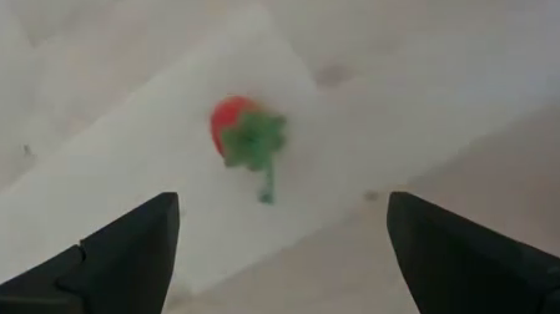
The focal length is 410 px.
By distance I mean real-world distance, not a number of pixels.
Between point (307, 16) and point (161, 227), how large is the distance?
108mm

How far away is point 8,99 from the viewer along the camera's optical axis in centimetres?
18.8

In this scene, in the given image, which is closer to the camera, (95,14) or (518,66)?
(518,66)

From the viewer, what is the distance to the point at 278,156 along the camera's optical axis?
0.169m

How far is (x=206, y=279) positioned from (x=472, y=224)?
0.414 ft

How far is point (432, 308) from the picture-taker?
0.297ft

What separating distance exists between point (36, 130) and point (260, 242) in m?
0.121

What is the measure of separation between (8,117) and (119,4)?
3.23 inches

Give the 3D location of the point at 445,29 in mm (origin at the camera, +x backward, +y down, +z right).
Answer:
(-153, -48, 61)

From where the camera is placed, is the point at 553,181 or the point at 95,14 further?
the point at 95,14

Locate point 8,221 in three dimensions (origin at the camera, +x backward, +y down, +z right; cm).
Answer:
(-19.7, 3.3, -14.0)

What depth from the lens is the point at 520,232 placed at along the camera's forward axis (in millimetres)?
157

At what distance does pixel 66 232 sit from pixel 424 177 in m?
0.166

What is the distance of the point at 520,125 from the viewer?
153mm

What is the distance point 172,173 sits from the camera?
17.8 cm

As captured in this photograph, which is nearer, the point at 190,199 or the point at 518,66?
the point at 518,66

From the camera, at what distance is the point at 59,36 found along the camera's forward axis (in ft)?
0.589

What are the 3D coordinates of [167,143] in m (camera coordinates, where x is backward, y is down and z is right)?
(-0.177, -0.006, -0.050)

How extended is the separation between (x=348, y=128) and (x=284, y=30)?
0.155 feet

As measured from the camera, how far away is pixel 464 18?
0.151 metres

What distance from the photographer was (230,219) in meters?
0.176
